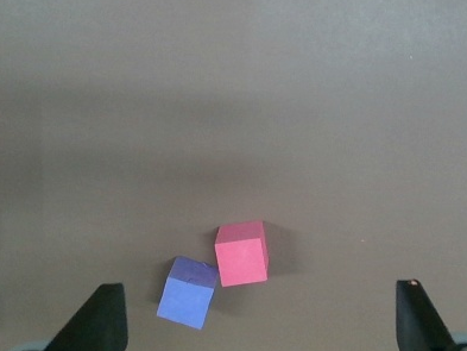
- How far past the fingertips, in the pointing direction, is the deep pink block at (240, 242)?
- approximately 40.0 centimeters
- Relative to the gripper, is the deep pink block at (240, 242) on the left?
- yes
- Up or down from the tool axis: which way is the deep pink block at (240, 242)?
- down
